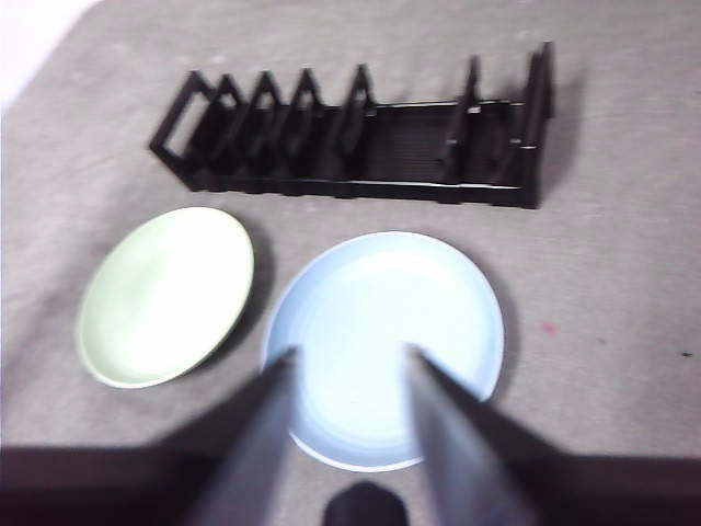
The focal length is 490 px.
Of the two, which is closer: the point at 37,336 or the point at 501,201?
the point at 501,201

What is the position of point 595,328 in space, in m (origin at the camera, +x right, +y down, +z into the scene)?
(0.175, 0.050, 0.368)

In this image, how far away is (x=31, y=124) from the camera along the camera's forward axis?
806mm

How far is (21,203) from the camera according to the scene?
699 millimetres

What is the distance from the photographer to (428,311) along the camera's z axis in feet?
1.375

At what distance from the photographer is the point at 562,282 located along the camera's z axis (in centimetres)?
39.4

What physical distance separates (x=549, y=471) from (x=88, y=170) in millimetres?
756

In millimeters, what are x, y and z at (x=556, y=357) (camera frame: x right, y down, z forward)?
(146, 71, 367)

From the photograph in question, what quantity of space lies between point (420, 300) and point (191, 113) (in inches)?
17.15

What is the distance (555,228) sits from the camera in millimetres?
419

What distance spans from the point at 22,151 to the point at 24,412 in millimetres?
452

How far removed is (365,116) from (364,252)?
0.163 metres

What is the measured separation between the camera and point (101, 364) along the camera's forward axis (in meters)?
0.483

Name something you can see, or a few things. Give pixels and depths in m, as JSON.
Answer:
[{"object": "rack", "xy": [357, 136], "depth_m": 0.524}, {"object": "green plate", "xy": [167, 295], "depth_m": 0.527}, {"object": "blue plate", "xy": [385, 345], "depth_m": 0.416}]

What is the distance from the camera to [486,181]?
44.3 centimetres

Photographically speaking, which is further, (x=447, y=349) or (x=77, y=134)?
(x=77, y=134)

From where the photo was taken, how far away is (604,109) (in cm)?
46.1

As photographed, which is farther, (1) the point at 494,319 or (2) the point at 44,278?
(2) the point at 44,278
